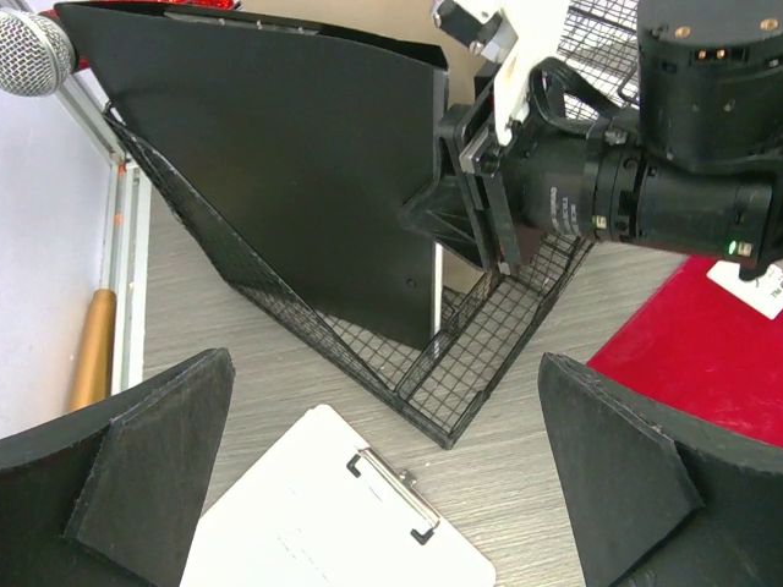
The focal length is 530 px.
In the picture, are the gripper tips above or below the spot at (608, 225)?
below
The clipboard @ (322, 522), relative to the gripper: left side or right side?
left
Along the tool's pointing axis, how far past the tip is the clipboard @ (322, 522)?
61 mm
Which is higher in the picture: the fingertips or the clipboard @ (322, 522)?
the fingertips
